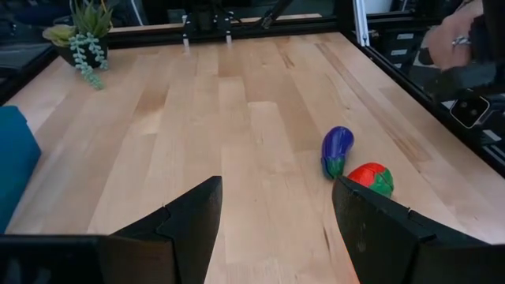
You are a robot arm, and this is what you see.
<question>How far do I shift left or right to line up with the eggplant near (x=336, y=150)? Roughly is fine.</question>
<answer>right 9 cm</answer>
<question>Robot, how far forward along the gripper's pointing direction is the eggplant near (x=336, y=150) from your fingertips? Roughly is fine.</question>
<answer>18 cm</answer>
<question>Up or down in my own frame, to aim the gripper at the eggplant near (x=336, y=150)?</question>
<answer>down</answer>
